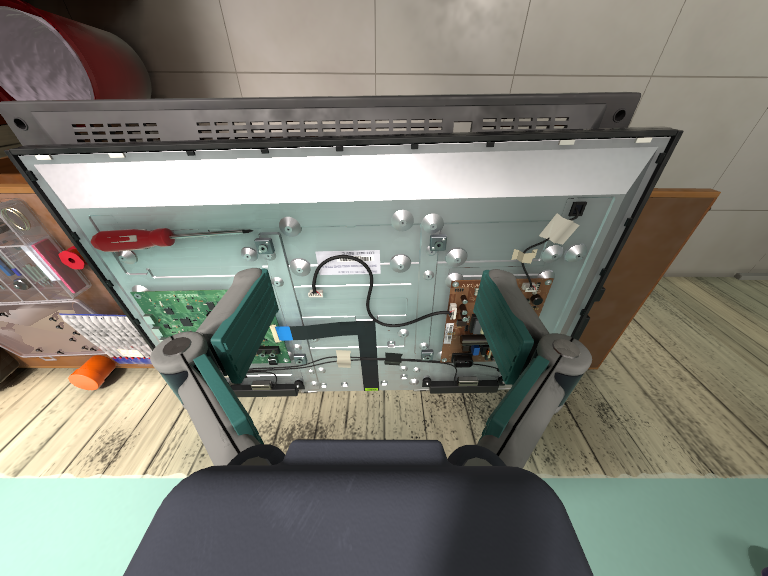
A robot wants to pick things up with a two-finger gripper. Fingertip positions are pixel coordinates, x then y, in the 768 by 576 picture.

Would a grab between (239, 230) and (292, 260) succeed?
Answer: No

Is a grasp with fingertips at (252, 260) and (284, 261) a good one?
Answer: No

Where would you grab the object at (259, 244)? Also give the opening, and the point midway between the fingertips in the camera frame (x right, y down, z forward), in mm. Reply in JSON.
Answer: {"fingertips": [[250, 249], [283, 248]], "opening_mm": 42, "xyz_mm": [-147, -49, 359]}

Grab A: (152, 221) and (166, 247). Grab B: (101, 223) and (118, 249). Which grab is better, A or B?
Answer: A

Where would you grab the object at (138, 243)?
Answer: [[147, 208], [171, 257]]

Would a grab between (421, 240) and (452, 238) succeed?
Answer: Yes

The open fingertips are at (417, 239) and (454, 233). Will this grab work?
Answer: Yes

